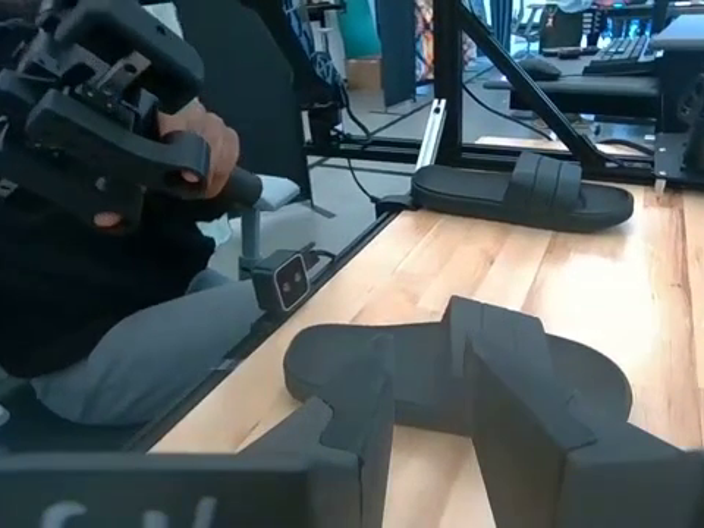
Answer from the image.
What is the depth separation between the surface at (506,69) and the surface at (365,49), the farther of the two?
~3796 mm
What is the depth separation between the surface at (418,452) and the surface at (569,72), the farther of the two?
~705 mm
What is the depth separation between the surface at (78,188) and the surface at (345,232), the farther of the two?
~1951 mm
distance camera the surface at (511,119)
~802 mm
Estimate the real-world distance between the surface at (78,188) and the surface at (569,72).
~1039 mm
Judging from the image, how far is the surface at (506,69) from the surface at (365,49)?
~4176 mm
